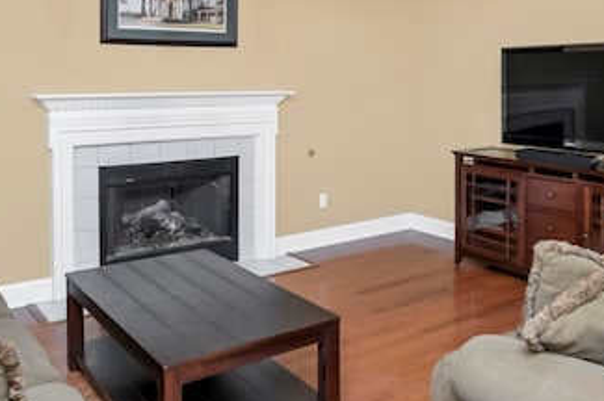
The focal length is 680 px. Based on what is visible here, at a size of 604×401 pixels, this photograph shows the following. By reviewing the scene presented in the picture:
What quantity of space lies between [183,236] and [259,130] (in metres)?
0.94

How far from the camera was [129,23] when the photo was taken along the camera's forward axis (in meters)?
4.39

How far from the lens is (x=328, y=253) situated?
211 inches

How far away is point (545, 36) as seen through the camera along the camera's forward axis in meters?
4.74

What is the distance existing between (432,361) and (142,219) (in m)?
2.30

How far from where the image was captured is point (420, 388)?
3141 millimetres

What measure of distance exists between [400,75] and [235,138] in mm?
1716

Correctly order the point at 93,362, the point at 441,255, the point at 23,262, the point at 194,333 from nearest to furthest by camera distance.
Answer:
the point at 194,333 → the point at 93,362 → the point at 23,262 → the point at 441,255

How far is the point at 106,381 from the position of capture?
3136mm

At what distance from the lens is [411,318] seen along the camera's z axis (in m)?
3.98

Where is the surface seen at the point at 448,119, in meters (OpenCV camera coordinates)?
(1.24, -0.68, 5.59)

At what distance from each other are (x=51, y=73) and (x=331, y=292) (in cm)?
223

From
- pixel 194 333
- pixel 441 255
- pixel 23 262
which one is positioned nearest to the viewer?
pixel 194 333

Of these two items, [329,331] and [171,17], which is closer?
[329,331]

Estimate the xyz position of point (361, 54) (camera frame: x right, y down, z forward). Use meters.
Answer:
(0.50, -1.22, 5.52)

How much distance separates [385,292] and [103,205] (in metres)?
1.92

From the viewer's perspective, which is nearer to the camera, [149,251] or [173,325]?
[173,325]

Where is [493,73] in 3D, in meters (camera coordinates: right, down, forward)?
(1.50, -1.00, 5.15)

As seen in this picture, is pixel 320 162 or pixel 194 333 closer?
pixel 194 333

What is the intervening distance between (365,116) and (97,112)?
2.25 m

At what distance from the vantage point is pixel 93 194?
4.44m

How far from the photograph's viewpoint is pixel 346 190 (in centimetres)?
564

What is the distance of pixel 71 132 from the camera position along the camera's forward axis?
4276 millimetres
